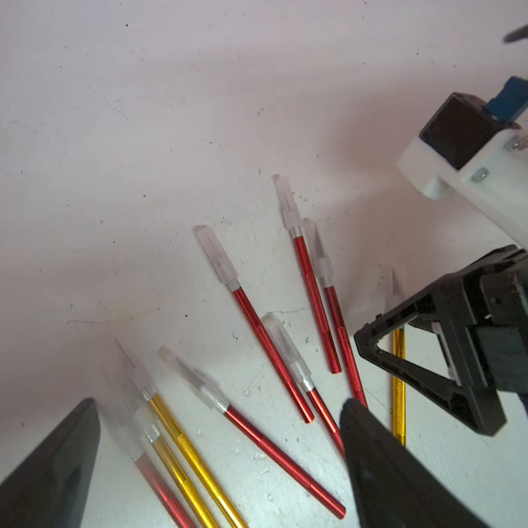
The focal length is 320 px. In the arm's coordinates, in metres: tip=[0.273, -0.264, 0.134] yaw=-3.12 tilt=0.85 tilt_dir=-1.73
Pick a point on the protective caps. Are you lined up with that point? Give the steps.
Protective caps: pixel (217, 254)
Spot straight below the gripper: (183, 391)
Gap right in the picture: about 0.022 m
Gap up in the picture: about 0.086 m
Picture right, in the arm's axes = (cos(yaw), sin(yaw)) = (cos(-3.12), sin(-3.12)) = (-1.000, -0.022)
Picture up, in the arm's axes = (-sin(yaw), cos(yaw)) = (0.022, -1.000)
Move = gap right * picture right + gap up * picture up = 0.022 * (-1.000, -0.022) + 0.086 * (0.022, -1.000) = (-0.020, -0.086) m
Goal = tip + move = (0.273, -0.264) + (-0.020, -0.086) = (0.253, -0.350) m
Length of the move = sqrt((-0.020)^2 + (-0.086)^2) = 0.088 m
Lined up (within 0.02 m)? 0.088 >= 0.02, so no
